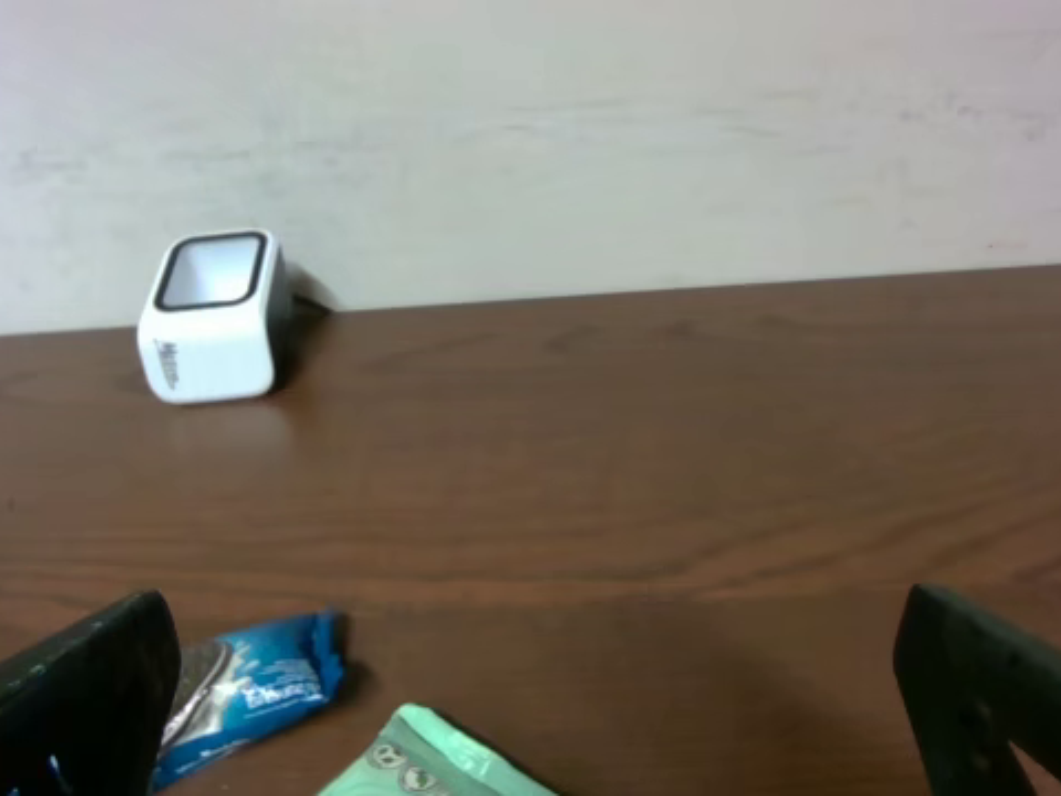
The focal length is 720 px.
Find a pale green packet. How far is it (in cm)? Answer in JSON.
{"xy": [423, 759], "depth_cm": 24.6}
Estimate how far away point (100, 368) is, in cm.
57.1
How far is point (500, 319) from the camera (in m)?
0.59
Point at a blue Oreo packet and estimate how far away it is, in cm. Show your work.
Pixel: (259, 675)
Endpoints: (213, 640), (262, 737)
Size in pixels = √((262 - 213)² + (737 - 640)²) = 109 px
Physical size ≈ 4.1 cm
Distance from the camera = focal length · physical size / size in pixels = 720 · 4.1 / 109 = 27.1 cm
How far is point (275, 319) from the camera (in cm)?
52.2
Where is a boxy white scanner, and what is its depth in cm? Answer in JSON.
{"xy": [215, 319], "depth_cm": 48.2}
